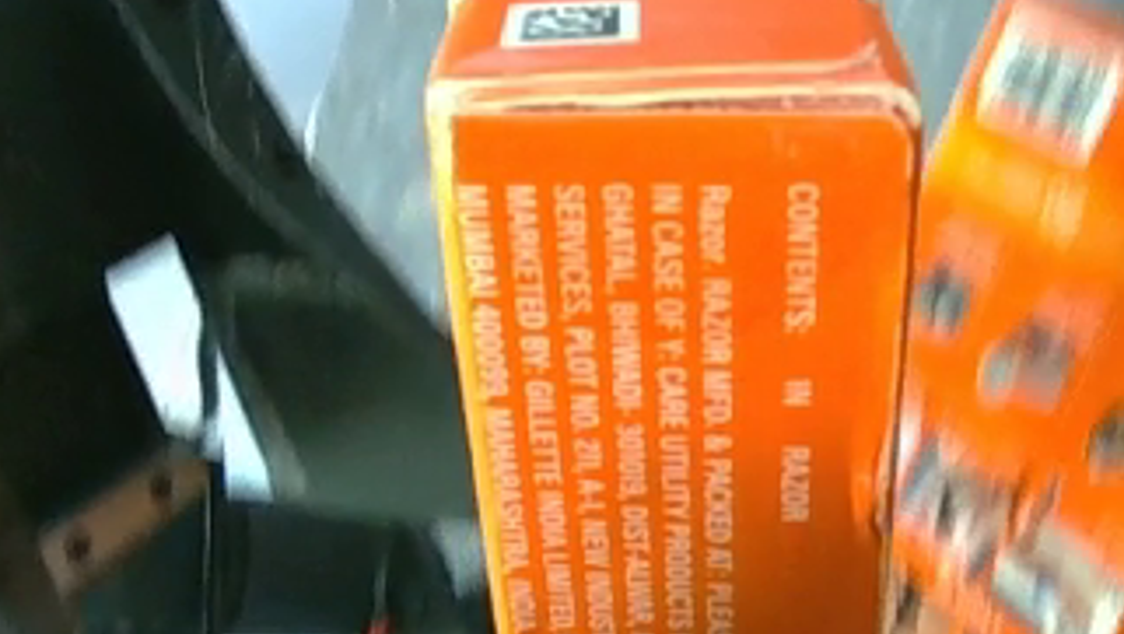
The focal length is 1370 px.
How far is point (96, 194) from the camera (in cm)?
22.9
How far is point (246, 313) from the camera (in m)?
0.236
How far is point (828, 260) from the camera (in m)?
0.069
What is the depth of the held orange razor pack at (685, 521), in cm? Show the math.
Actual size ≈ 2.3 cm
Endpoints: (481, 521), (887, 521)
Size in the image = 887 − 481 = 406 px
Distance from the camera = focal length × actual size / size in the image = 1370 × 2.3 / 406 = 7.8 cm
